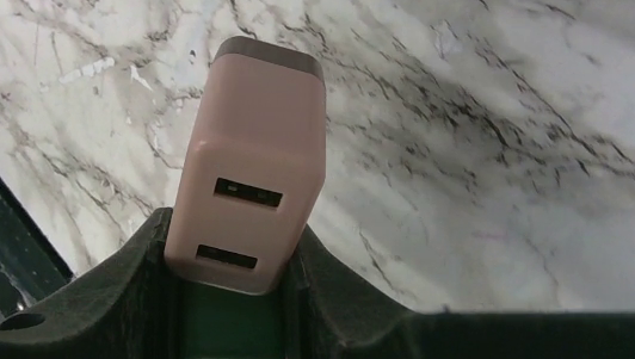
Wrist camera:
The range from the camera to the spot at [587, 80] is 15.2 centimeters.
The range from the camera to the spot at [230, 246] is 10.7 centimeters.
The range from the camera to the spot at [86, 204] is 31.8 centimeters.
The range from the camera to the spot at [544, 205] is 16.8 centimeters.
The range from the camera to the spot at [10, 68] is 32.7 centimeters.
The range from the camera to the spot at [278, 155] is 9.3 centimeters.
